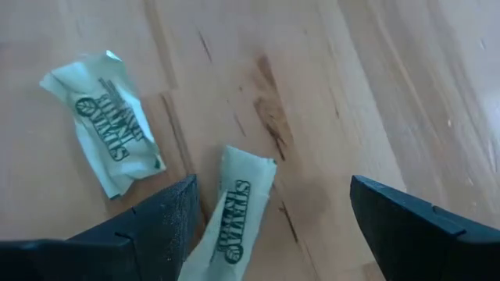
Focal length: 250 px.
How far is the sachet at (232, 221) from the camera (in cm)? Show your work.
Real size ≈ 2.1 cm
Edge pixels: (211, 214), (258, 231)
Apparent size = √((258 - 211)² + (231 - 214)²) = 50 px
Distance from the camera = focal length × real size / apparent size = 250 × 2.1 / 50 = 10.5 cm
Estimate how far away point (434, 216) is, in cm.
6.9
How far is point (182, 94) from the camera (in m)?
0.12
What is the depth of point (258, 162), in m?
0.11
